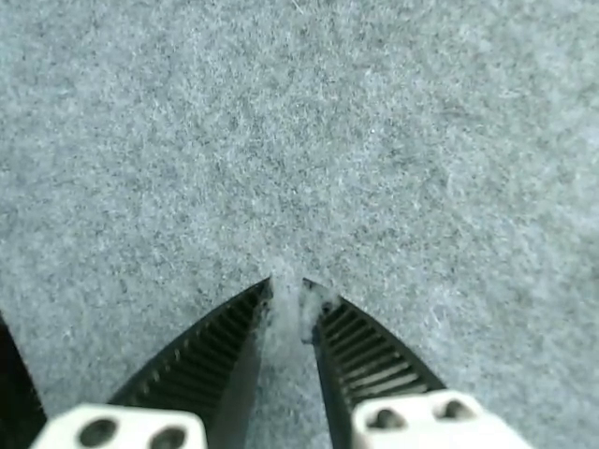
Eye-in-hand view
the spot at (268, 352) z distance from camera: 5 inches.
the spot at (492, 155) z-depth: 5 inches.
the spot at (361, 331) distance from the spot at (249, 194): 2 inches.
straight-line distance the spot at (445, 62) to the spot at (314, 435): 5 inches.
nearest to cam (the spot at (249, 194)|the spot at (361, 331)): The spot at (361, 331).
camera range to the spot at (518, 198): 5 inches.
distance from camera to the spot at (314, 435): 5 inches.
